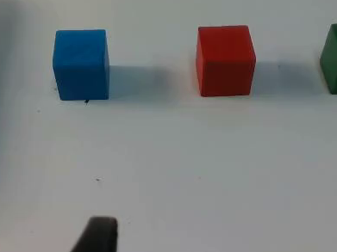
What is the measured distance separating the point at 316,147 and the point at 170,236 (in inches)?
6.38

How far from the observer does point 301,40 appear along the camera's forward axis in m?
0.581

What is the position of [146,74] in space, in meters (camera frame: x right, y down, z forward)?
(-0.023, -0.054, 0.548)

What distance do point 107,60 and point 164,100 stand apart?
6.9cm

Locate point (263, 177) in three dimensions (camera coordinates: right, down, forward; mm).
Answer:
(83, 45, 468)

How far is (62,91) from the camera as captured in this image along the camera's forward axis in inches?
20.22

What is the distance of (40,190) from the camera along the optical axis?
0.457m

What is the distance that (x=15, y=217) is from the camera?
1.444 feet

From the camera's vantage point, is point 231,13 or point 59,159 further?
point 231,13

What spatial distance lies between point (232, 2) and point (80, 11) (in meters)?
0.179

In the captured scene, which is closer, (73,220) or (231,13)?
(73,220)

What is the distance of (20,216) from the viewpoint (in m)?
0.440

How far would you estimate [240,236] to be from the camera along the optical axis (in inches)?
16.96

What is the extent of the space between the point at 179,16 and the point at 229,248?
0.294 meters

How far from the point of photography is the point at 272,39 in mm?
583

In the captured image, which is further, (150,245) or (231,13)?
(231,13)

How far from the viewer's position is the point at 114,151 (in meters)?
0.484
